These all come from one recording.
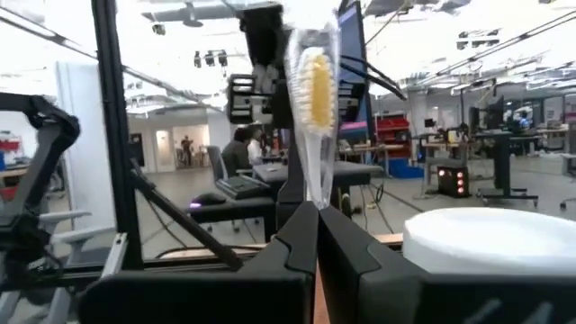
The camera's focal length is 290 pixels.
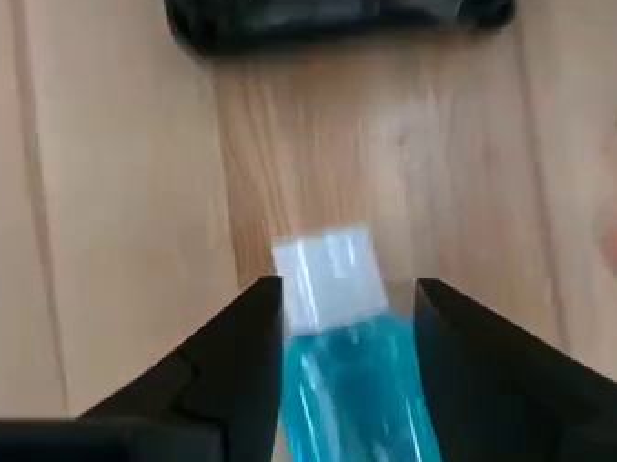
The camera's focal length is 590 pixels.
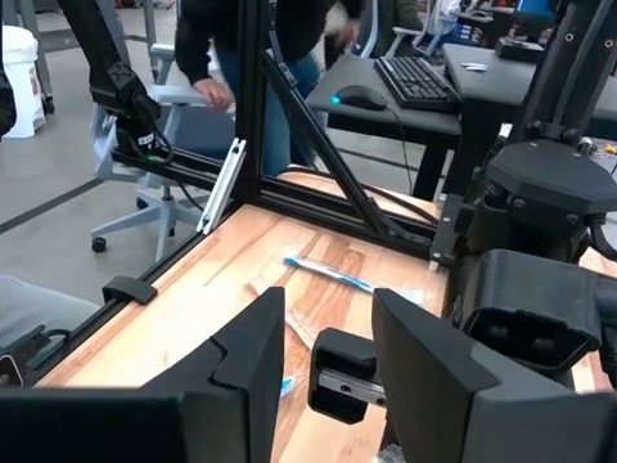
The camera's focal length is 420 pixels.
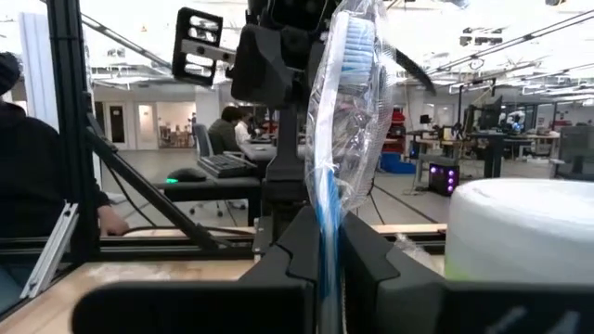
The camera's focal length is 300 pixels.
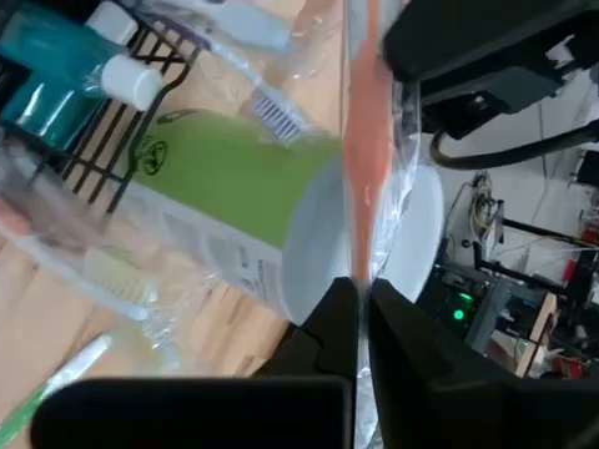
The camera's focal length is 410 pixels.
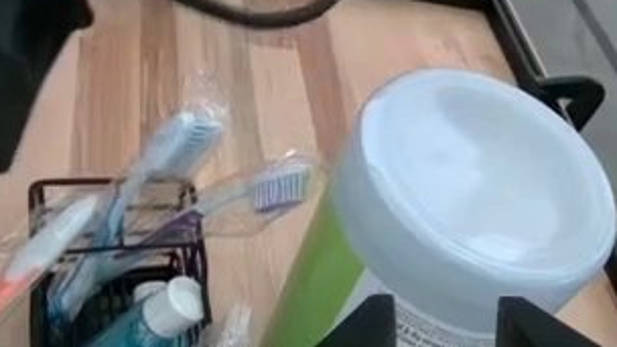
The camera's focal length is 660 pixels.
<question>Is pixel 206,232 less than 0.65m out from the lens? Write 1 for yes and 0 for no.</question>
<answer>1</answer>
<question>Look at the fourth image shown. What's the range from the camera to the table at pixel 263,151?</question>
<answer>Measured from the camera, the table at pixel 263,151 is 1.07m away.</answer>
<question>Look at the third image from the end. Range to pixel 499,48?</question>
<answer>Measured from the camera, pixel 499,48 is 4.96m away.</answer>
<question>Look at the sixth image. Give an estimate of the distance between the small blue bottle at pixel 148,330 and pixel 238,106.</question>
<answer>A straight line from the small blue bottle at pixel 148,330 to pixel 238,106 would be 0.25m long.</answer>
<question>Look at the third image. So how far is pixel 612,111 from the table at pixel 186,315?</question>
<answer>The straight-line distance between pixel 612,111 and the table at pixel 186,315 is 0.90m.</answer>
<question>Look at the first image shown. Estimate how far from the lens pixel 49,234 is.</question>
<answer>Measured from the camera, pixel 49,234 is 0.66m away.</answer>
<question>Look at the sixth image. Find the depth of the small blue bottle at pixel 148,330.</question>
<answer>Measured from the camera, the small blue bottle at pixel 148,330 is 0.31m away.</answer>
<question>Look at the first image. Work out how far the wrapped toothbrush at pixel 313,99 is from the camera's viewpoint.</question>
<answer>From the lens, the wrapped toothbrush at pixel 313,99 is about 0.11m away.</answer>
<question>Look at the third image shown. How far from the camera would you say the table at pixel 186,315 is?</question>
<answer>The range from the camera to the table at pixel 186,315 is 0.46m.</answer>
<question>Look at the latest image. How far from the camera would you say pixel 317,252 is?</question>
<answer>Pixel 317,252 sits 0.26m from the camera.</answer>
